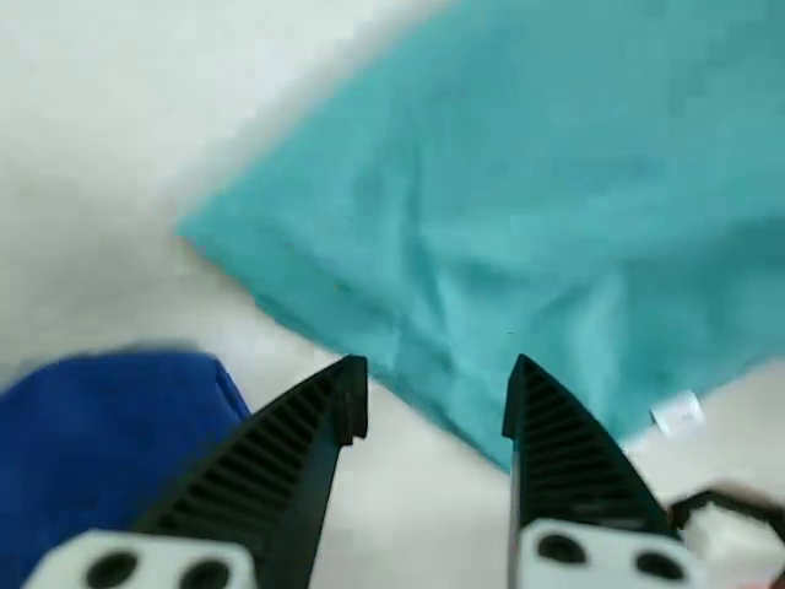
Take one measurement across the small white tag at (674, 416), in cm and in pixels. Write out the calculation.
Real size ≈ 1.7 cm
Endpoints: (656, 426), (700, 404)
Size in the image = √((700 - 656)² + (426 - 404)²) = 49 px
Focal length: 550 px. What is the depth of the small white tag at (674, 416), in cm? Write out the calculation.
Depth = focal length · real size / size in the image = 550 · 1.7 / 49 = 19.1 cm
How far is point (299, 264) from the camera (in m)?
0.139
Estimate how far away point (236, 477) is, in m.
0.090
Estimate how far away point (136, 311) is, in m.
0.141
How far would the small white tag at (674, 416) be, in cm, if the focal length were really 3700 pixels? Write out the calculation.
Depth = focal length · real size / size in the image = 3700 · 1.7 / 49 = 128.4 cm
